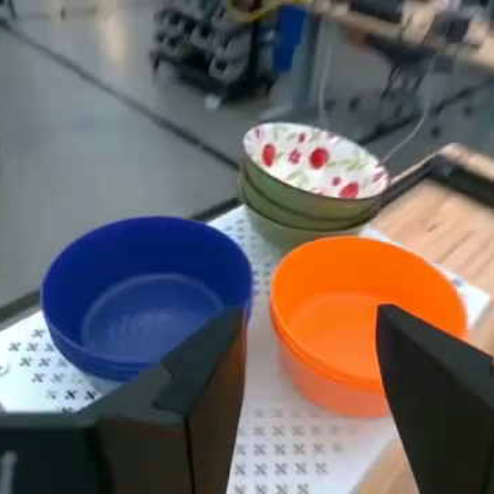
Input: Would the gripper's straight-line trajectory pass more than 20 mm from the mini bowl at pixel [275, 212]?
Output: Yes
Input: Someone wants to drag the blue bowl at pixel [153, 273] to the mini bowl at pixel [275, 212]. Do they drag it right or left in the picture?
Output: Right
